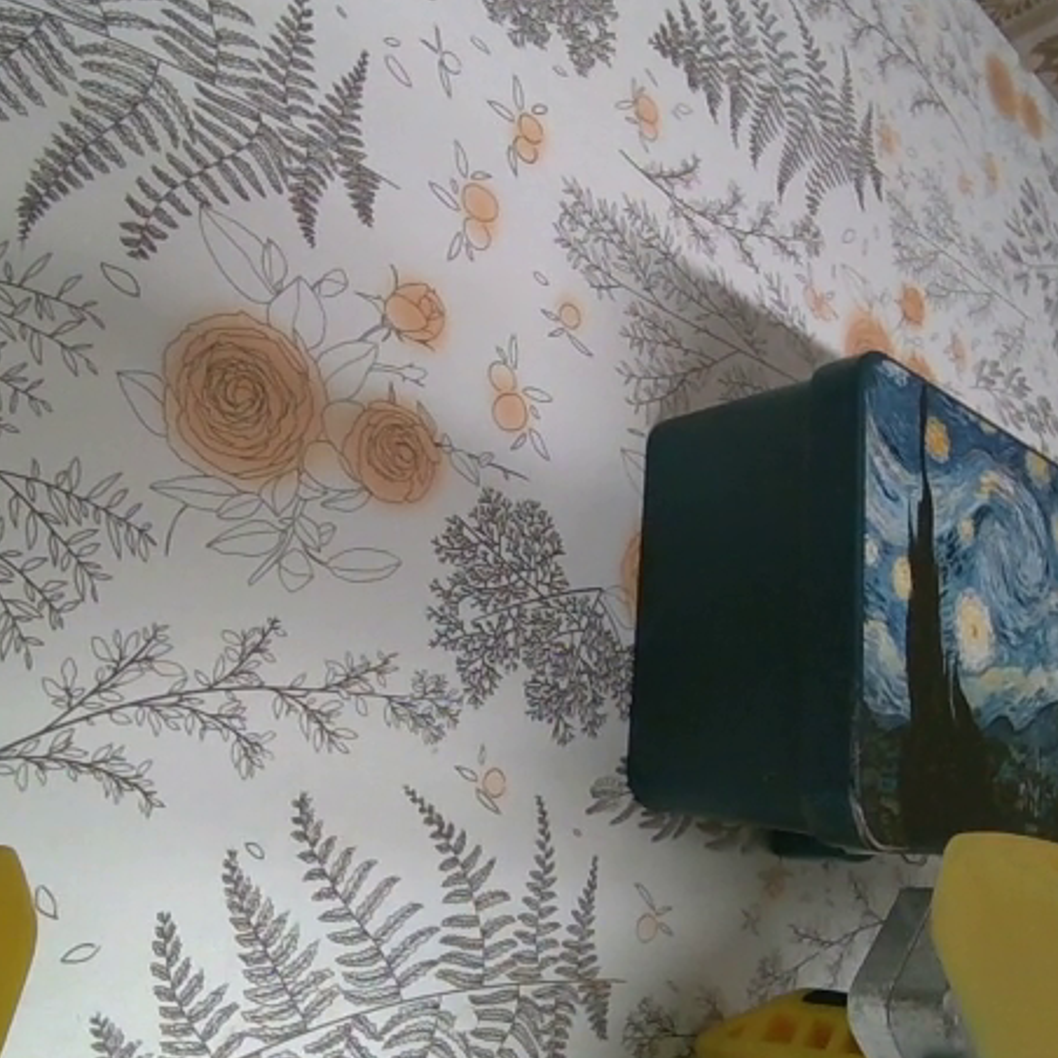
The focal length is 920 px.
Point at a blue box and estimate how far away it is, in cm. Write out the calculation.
Pixel: (878, 616)
Endpoints: (877, 354), (877, 853)
Size in pixels = 853 − 354 = 499 px
Real size ≈ 12.6 cm
Distance = focal length × real size / size in pixels = 920 × 12.6 / 499 = 23.2 cm
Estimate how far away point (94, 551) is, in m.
0.19
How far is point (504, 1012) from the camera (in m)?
0.23
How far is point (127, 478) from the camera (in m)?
0.19
